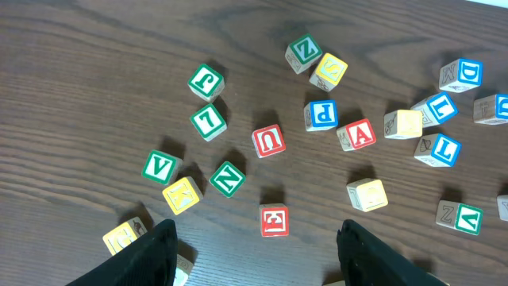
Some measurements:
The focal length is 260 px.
1. Does the red-framed cube at (x=267, y=136) measure over 20mm across? True or false?
True.
2. right or left: where does the yellow block at (x=182, y=195) have to go to get to the red-framed cube at (x=267, y=136)?
Right.
3. Does the yellow block at (x=182, y=195) measure wider than 50mm? True or false?
False.
